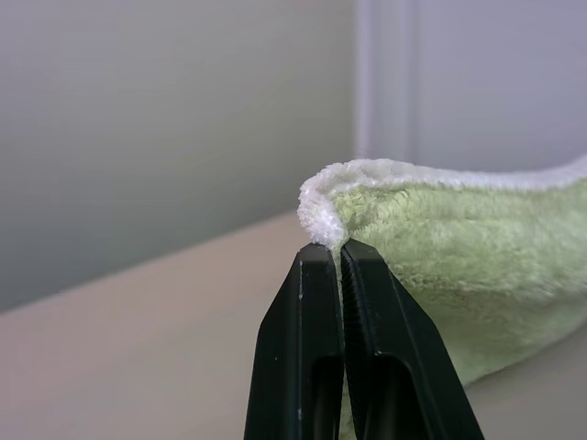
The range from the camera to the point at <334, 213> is 3.8 inches.
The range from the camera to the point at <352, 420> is 2.9 inches.
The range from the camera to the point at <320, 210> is 3.8 inches.
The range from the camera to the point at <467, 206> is 4.5 inches.
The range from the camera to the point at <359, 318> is 2.7 inches.
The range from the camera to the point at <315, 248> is 3.5 inches.
